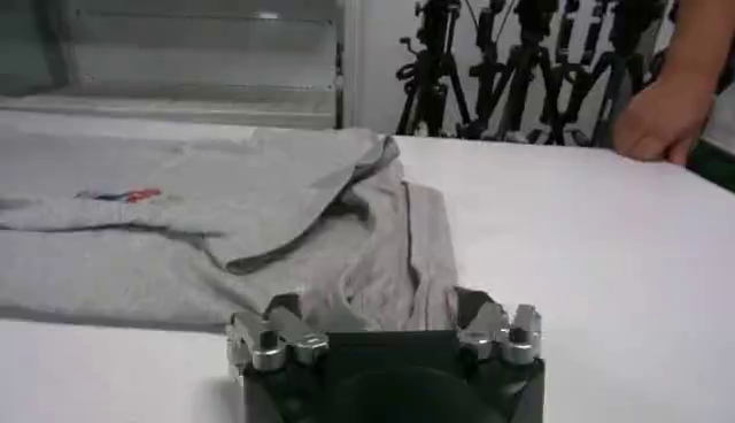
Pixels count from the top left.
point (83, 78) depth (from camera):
124.5 centimetres.
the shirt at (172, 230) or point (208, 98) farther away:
Point (208, 98).
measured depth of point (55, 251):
25.3 centimetres.
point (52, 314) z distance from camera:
21.3 centimetres.
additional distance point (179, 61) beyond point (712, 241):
92.0 centimetres.
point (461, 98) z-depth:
108.9 centimetres.
